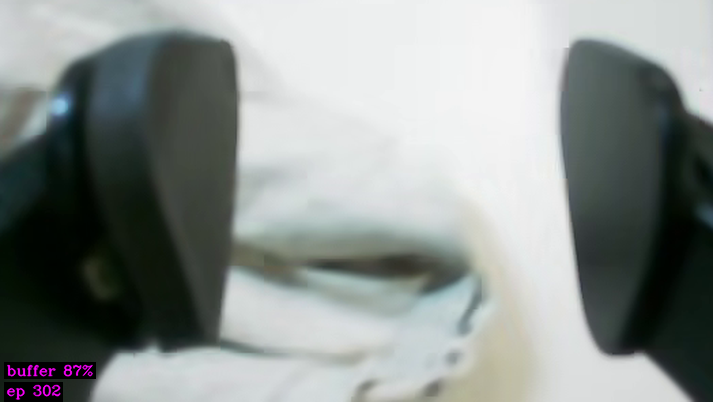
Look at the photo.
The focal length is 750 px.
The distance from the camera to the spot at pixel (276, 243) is 24.4 centimeters.
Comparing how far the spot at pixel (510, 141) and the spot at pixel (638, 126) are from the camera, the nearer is the spot at pixel (638, 126).
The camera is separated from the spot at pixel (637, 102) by 8.7 centimeters.
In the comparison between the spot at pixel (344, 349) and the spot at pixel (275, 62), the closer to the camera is the spot at pixel (344, 349).
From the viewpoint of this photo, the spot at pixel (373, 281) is 25.6 centimeters away.
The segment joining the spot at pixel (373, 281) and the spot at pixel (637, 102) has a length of 17.5 centimeters.
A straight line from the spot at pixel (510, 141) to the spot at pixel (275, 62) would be 10.0 centimeters long.
